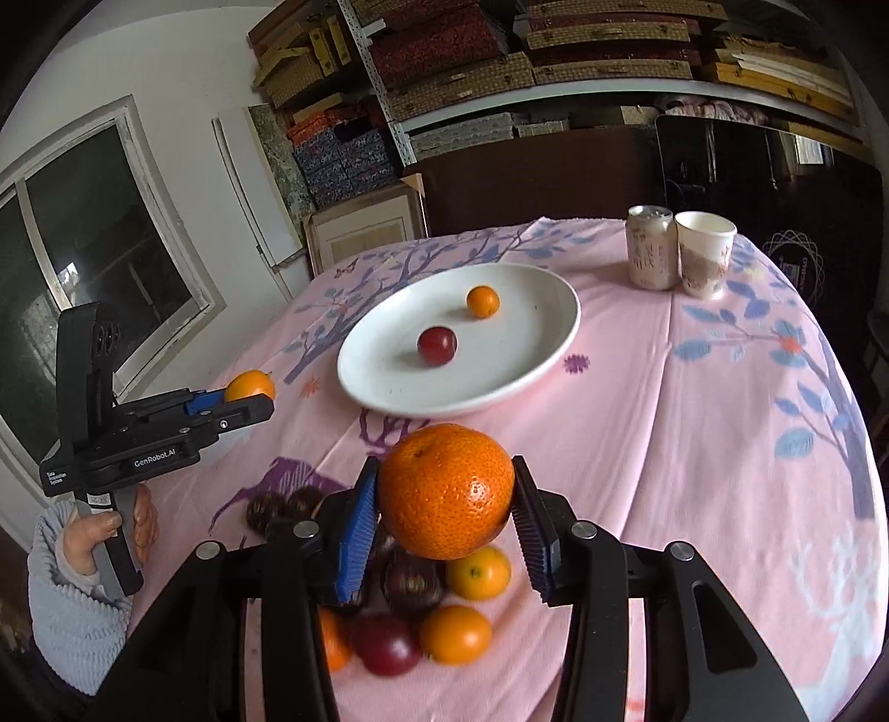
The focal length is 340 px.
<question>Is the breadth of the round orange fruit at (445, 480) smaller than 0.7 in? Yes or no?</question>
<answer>No.</answer>
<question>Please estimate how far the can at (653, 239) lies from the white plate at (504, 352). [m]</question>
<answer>0.211 m.</answer>
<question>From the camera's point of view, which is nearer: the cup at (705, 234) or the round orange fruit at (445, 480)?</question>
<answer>The round orange fruit.</answer>
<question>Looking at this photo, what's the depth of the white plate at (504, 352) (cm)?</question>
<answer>33.2 cm.</answer>
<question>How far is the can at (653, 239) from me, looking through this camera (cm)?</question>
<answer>30.0 cm.</answer>
